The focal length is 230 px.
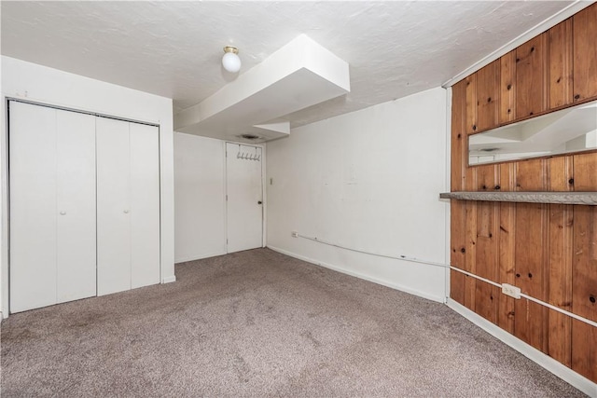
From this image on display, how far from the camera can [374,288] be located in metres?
2.75

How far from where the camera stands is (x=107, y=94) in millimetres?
2477

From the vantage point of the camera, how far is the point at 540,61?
153 centimetres

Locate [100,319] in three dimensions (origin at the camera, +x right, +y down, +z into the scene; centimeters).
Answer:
(-178, 108, 204)

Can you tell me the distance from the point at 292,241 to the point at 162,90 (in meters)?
2.95

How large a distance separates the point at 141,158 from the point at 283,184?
2.27 metres

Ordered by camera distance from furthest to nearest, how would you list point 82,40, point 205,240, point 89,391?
point 205,240, point 82,40, point 89,391

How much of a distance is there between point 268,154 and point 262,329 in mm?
3415

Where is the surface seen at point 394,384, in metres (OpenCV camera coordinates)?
(0.58, 1.12, 1.37)

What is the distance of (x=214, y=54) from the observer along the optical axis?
6.29ft

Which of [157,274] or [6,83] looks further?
[157,274]

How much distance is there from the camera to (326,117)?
3.46 meters

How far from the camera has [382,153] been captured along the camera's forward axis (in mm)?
2865

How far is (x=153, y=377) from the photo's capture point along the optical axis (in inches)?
55.7

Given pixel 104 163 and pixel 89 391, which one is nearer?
pixel 89 391

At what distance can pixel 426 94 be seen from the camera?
2.47 meters

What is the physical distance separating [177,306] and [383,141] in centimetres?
296

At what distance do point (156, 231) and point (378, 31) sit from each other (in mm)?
3081

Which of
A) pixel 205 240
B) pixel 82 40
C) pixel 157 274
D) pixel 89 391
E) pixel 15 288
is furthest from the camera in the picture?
pixel 205 240

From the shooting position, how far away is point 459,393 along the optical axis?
1.31 m

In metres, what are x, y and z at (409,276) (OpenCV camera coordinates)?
(1.29, 0.90, 2.65)

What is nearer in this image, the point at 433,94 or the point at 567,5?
the point at 567,5

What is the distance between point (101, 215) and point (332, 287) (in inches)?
108
